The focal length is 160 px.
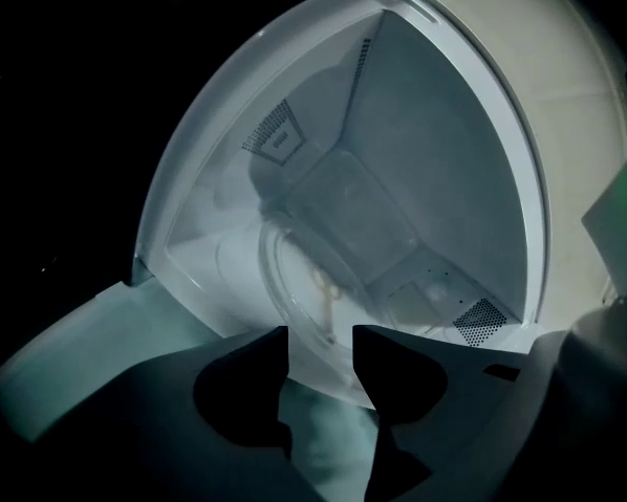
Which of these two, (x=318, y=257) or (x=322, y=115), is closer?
(x=322, y=115)

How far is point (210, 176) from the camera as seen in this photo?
0.225 feet

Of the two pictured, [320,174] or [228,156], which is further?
[320,174]

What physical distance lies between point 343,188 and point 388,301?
0.795ft

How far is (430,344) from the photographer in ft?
0.171

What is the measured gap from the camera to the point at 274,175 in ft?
0.726

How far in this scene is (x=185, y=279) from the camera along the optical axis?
0.081 m

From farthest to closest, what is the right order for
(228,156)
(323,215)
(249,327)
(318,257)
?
(323,215) > (318,257) > (249,327) > (228,156)

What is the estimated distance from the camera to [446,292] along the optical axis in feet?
0.655

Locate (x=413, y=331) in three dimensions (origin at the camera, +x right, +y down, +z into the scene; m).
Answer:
(0.157, 0.129, 0.210)

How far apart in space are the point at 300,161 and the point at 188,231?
0.220m

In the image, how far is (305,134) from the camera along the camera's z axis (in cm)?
18.1

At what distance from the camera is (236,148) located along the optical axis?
0.219 ft

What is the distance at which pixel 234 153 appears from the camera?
7.0 centimetres

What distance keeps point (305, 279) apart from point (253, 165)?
0.149 m

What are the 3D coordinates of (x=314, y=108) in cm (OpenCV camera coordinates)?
(0.0, -13.4, 11.9)

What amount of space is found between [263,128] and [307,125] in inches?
2.76

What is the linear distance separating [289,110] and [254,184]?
9.3 cm

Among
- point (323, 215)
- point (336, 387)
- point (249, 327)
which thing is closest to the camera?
point (249, 327)

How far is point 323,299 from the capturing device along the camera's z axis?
0.204 meters

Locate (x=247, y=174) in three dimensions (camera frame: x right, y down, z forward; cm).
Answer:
(-7.0, -8.1, 15.2)

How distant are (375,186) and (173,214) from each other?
0.307m

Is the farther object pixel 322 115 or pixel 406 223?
pixel 406 223
